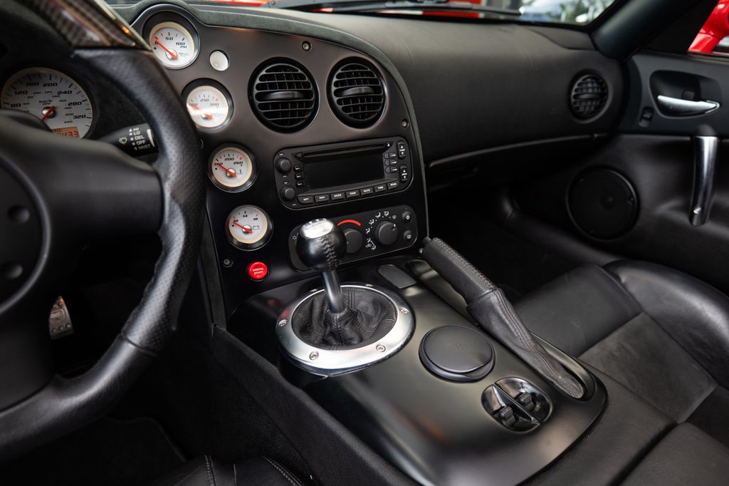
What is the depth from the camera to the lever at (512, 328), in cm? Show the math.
Opposite edges: (423, 239), (582, 398)
Real size across the line of sight ~ 22.6 cm
Apparent size = sqrt((582 - 423)**2 + (398 - 239)**2) = 225 px
Focal length ~ 400 px
Depth = focal length * real size / apparent size = 400 * 22.6 / 225 = 40.2 cm
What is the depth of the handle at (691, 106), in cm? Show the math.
Opposite edges: (655, 100), (719, 107)
Real size across the line of sight ~ 11.1 cm
Apparent size = sqrt((719 - 655)**2 + (107 - 100)**2) = 64 px
Depth = focal length * real size / apparent size = 400 * 11.1 / 64 = 69.4 cm
